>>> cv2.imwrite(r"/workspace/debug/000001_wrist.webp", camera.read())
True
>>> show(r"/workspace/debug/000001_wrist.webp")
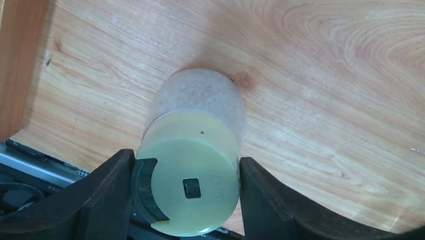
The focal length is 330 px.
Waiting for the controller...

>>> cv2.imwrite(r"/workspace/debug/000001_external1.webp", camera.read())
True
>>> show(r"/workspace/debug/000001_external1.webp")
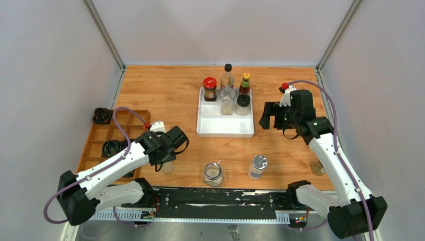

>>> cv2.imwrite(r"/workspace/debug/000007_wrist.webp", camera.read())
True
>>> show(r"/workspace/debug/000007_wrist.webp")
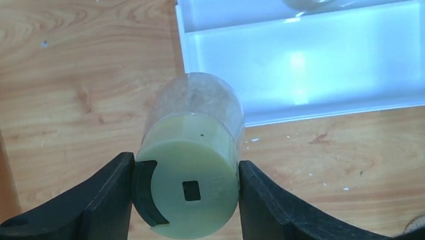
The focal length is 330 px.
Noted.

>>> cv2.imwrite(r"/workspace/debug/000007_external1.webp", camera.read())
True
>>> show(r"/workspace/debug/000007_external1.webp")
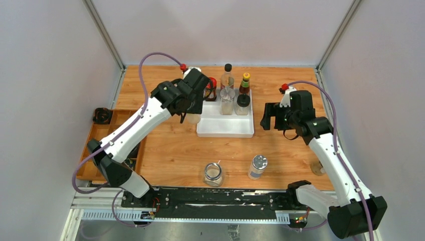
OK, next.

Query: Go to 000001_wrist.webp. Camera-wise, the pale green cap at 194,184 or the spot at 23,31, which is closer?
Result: The pale green cap at 194,184
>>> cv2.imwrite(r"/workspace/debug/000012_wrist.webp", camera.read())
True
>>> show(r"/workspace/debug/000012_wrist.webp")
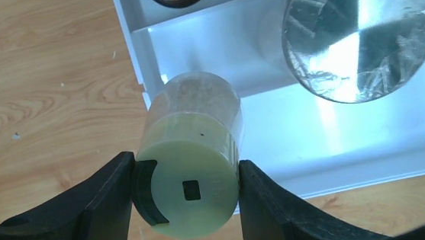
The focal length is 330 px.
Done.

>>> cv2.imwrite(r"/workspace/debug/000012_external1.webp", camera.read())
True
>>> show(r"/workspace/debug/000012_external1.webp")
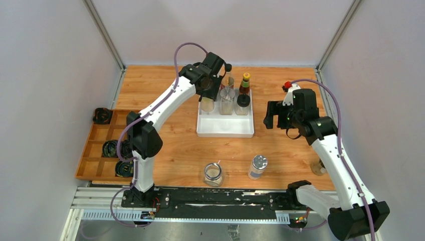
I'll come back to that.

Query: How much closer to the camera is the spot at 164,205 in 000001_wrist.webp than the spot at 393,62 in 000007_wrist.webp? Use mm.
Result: 247 mm
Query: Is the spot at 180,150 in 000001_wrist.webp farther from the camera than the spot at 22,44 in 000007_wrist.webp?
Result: No
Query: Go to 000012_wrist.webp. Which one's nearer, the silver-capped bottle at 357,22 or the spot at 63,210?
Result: The spot at 63,210
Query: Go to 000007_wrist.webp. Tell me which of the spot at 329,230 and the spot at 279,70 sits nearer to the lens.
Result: The spot at 329,230
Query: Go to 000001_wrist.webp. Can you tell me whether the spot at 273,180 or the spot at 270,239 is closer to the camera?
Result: The spot at 270,239
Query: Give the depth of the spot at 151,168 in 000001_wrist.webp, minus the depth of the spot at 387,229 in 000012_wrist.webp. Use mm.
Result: -226 mm
